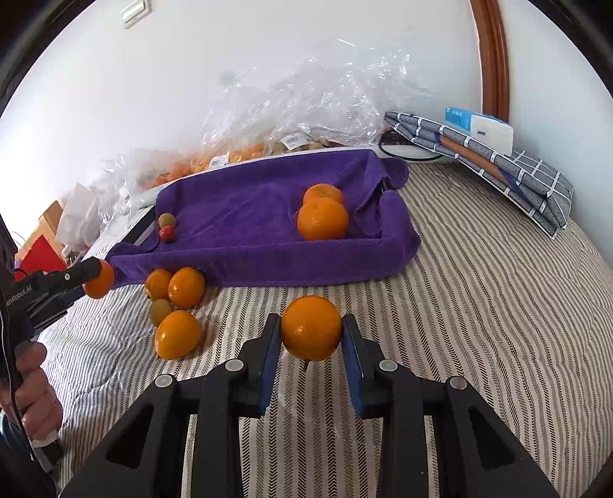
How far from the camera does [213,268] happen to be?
186 mm

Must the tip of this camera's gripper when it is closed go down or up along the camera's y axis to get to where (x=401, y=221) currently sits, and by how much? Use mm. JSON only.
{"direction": "up", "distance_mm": 67}

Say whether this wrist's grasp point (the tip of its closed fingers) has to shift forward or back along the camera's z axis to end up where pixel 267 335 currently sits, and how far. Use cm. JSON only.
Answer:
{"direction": "back", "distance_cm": 3.3}

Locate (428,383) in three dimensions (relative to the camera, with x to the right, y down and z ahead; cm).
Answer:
(4.1, 4.3, 6.7)

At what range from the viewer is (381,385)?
70 mm

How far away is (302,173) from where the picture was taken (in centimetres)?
31.8

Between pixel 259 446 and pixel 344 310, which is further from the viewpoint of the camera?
pixel 344 310

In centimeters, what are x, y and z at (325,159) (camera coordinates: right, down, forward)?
(2.1, -14.0, 30.9)

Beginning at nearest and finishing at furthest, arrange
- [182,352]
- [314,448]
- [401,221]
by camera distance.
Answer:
[314,448]
[182,352]
[401,221]

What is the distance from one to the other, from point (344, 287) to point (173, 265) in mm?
154

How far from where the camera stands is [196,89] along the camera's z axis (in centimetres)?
38.4

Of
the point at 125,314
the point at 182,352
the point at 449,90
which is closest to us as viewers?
the point at 182,352

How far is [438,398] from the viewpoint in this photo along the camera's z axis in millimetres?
61

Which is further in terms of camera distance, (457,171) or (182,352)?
(457,171)

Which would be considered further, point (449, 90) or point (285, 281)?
point (449, 90)

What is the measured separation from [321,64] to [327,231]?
319mm

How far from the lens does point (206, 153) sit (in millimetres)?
441

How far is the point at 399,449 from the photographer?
0.134ft

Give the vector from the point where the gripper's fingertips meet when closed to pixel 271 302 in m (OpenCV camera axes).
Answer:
(-0.031, -0.004, 0.050)

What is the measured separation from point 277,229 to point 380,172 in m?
0.127

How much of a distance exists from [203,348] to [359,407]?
13.6 centimetres

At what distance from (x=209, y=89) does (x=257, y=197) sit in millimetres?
343

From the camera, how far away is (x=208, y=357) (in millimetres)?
152

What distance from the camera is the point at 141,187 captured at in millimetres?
383

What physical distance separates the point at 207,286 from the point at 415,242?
0.189m

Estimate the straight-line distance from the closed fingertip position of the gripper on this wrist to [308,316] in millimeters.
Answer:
27

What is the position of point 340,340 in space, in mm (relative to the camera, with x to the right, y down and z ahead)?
(15, 39, 111)
